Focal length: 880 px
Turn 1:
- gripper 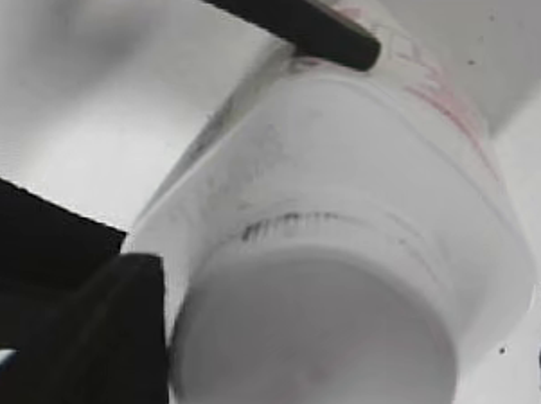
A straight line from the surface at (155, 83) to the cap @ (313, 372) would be 14 cm long.
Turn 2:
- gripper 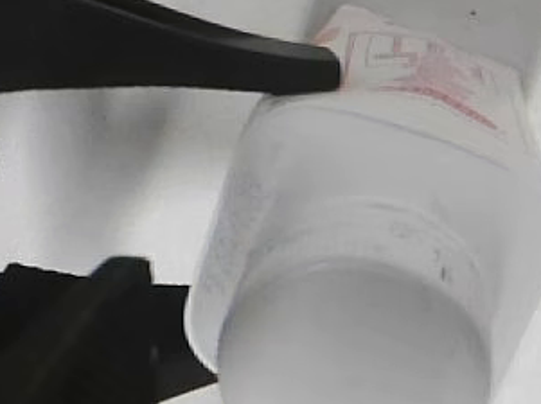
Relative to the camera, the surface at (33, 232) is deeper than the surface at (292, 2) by 4 cm.
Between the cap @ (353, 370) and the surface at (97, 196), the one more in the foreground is the cap @ (353, 370).
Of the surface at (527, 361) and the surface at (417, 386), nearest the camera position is the surface at (417, 386).
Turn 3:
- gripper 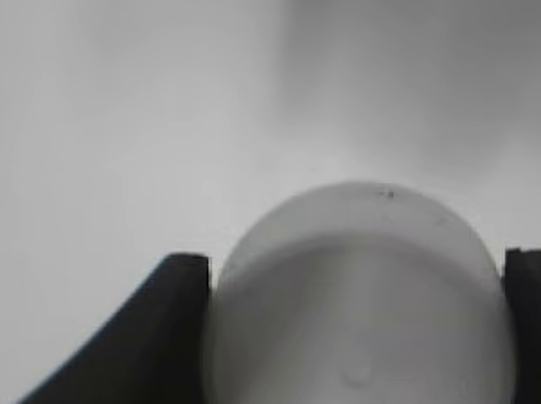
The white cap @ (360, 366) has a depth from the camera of 10 cm.
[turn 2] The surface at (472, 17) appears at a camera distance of 22 cm.
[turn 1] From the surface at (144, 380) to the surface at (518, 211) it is 15 cm.
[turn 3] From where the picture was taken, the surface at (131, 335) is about 10 cm away.
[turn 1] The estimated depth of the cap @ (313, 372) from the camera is 11 cm.
